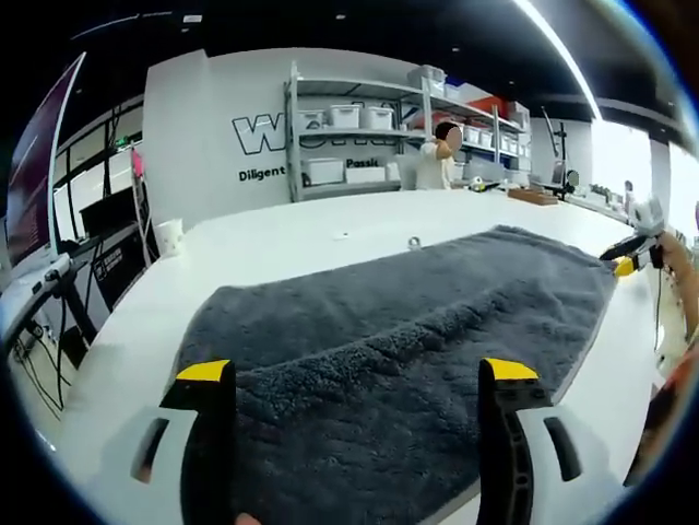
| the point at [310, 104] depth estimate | 225.9 centimeters |
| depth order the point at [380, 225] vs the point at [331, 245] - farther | the point at [380, 225] |
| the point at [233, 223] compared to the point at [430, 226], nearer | the point at [430, 226] |
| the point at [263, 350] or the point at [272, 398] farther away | the point at [263, 350] |
